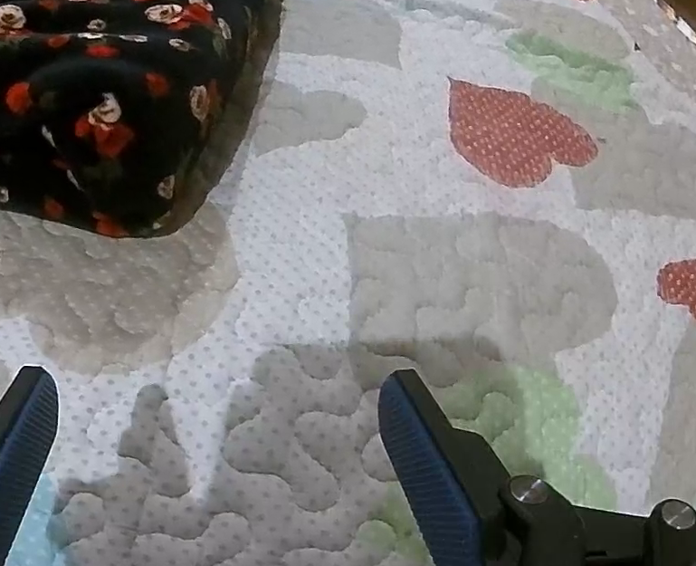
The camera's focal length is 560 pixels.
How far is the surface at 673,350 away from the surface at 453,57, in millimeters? 225
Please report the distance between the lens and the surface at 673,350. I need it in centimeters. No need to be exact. 22
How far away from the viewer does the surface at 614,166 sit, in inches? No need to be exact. 11
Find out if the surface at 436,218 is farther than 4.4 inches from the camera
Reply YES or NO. YES
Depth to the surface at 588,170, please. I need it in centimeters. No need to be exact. 29
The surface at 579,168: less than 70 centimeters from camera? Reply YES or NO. YES
